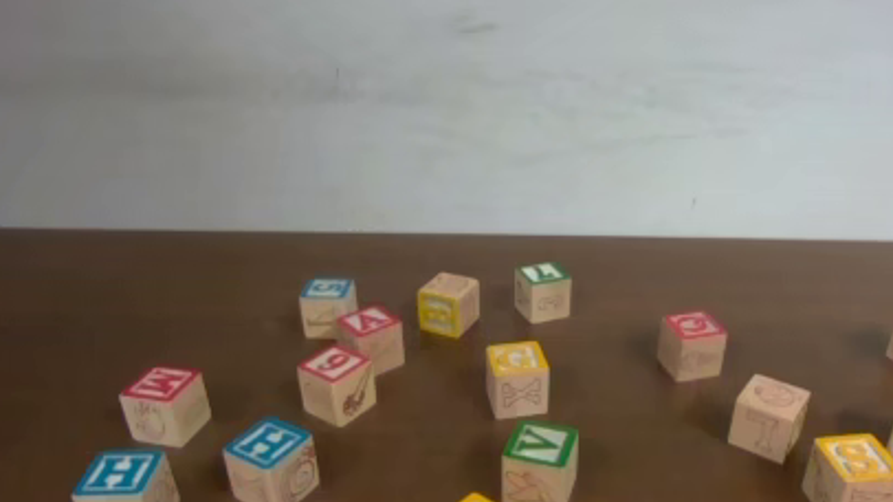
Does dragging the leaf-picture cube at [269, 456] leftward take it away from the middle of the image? Yes
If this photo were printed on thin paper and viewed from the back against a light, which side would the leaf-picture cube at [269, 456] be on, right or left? Right
